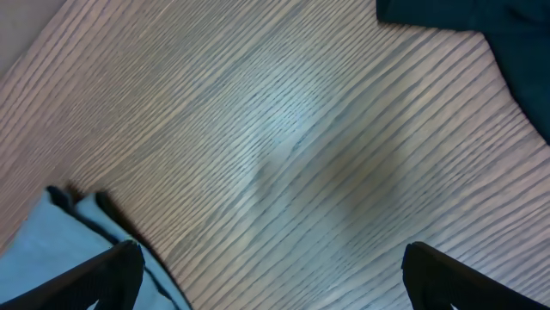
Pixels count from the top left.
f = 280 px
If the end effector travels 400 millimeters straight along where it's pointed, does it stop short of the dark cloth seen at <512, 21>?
No.
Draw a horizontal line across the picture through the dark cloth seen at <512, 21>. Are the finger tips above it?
No.
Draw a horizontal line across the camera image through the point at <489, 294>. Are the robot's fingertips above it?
Yes.
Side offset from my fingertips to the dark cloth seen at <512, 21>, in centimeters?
18.0 centimeters right.
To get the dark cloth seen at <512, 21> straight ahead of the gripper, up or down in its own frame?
Up.
